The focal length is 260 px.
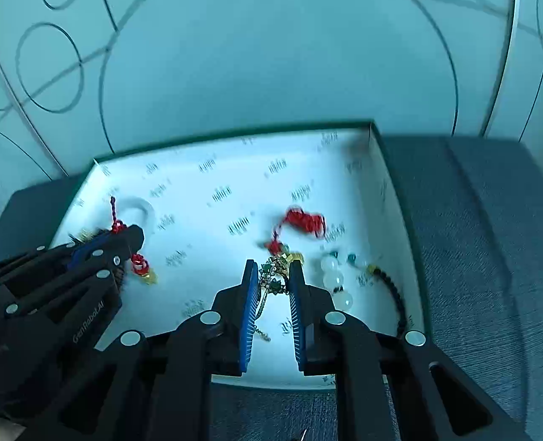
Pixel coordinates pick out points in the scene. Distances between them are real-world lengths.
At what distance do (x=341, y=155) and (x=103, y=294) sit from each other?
0.730 feet

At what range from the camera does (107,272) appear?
102 mm

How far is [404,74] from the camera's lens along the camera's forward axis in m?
0.227

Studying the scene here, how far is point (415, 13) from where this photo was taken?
0.545ft

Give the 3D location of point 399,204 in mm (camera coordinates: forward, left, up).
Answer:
(164, -89, 10)

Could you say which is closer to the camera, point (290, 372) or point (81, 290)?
point (81, 290)

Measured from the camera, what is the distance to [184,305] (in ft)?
0.581

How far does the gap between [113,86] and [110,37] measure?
2.67 inches

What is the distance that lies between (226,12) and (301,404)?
0.322 metres

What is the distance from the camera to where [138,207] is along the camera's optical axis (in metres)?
0.245

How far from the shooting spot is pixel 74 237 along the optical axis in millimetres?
235

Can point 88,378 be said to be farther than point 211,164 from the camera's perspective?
No

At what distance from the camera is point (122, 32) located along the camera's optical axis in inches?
7.59

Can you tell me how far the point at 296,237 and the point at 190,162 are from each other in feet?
0.485

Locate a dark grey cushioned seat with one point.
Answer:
(506, 270)

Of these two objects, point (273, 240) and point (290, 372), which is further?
point (273, 240)

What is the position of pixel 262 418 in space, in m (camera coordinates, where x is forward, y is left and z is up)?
(0.124, 0.006, -0.122)

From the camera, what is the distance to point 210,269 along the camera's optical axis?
0.630 ft
